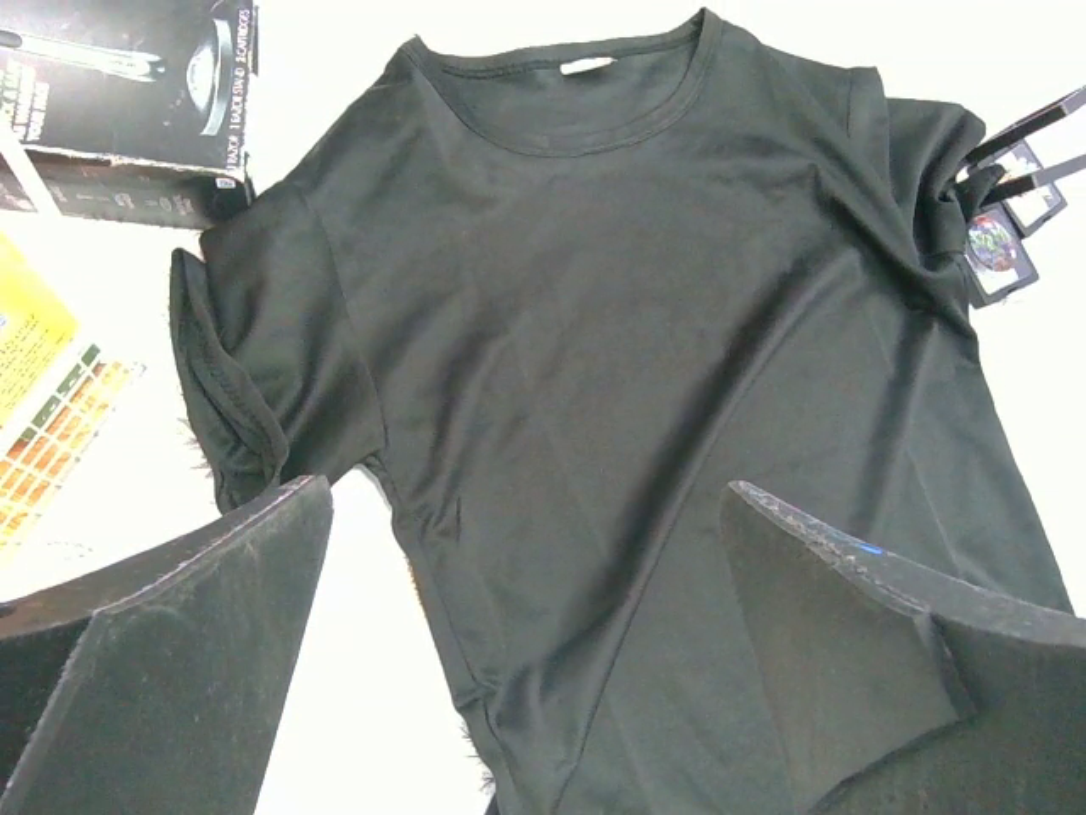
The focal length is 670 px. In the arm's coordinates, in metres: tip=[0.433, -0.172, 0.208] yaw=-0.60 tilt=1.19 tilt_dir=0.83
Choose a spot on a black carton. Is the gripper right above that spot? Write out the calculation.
Black carton: pixel (123, 92)
Spot straight below the gripper: (401, 556)
Offset right in the picture ≈ -0.135 m
Offset up in the picture ≈ 0.179 m
Picture right, in the arm's axes = (cos(yaw), sin(yaw)) = (cos(-0.60), sin(-0.60)) = (0.825, -0.565)
Picture up, in the arm's axes = (-sin(yaw), cos(yaw)) = (0.565, 0.825)
Move = offset right × picture right + offset up × picture up = -0.135 × (0.825, -0.565) + 0.179 × (0.565, 0.825) = (-0.010, 0.224) m
New position = tip + move = (0.433, -0.172) + (-0.010, 0.224) = (0.423, 0.052) m
Distance to move = √((-0.010)² + 0.224²) = 0.224 m
Lined up (within 0.02 m)? 0.224 ≥ 0.02, so no
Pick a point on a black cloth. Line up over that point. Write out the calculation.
Black cloth: pixel (574, 301)
Spot straight below the gripper: (401, 556)
Offset right in the picture ≈ 0.087 m
Offset up in the picture ≈ 0.142 m
Picture right, in the arm's axes = (cos(yaw), sin(yaw)) = (cos(-0.60), sin(-0.60)) = (0.825, -0.565)
Picture up, in the arm's axes = (-sin(yaw), cos(yaw)) = (0.565, 0.825)
Move = offset right × picture right + offset up × picture up = 0.087 × (0.825, -0.565) + 0.142 × (0.565, 0.825) = (0.152, 0.068) m
New position = tip + move = (0.433, -0.172) + (0.152, 0.068) = (0.585, -0.104) m
Distance to move = √(0.152² + 0.068²) = 0.167 m
Lined up to begin with (within 0.02 m)? 0.167 ≥ 0.02, so no
